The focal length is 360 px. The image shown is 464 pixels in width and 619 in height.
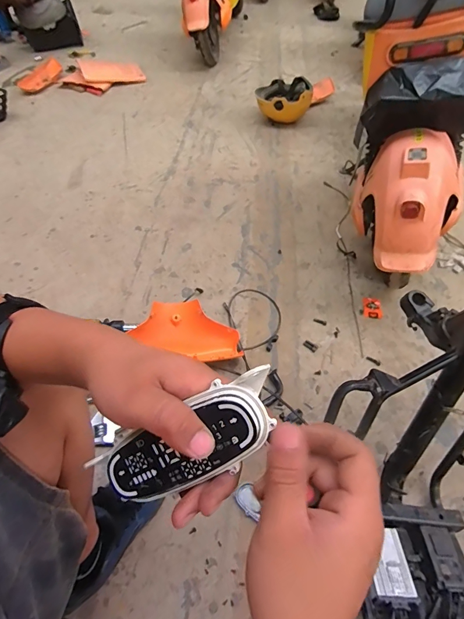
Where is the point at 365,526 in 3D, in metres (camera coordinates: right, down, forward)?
(0.071, 0.116, 0.191)

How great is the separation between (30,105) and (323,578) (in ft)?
7.21

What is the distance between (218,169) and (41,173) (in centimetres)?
68.9

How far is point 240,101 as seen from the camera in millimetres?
1881

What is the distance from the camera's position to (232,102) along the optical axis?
6.135ft

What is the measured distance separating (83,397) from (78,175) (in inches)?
48.56

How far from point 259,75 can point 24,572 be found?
7.999 ft

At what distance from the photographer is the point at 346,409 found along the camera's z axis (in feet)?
2.83

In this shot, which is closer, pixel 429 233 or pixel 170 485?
pixel 170 485

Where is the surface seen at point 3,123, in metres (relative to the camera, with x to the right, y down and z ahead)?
(-1.011, -0.823, 1.589)

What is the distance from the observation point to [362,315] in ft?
3.40

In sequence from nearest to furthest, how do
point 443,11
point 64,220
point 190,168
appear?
point 443,11, point 64,220, point 190,168

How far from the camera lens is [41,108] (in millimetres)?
1763

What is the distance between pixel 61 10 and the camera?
2044 mm

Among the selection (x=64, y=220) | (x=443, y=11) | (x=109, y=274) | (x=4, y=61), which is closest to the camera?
(x=443, y=11)

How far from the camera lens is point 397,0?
75.7cm

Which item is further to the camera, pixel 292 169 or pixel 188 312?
pixel 292 169

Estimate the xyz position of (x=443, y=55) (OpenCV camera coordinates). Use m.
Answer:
(0.459, -0.550, 0.778)

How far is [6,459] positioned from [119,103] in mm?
1924

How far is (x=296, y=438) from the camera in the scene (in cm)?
21.4

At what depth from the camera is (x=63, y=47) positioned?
2.17 meters

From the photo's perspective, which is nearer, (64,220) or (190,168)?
(64,220)

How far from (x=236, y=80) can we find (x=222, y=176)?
3.301 ft
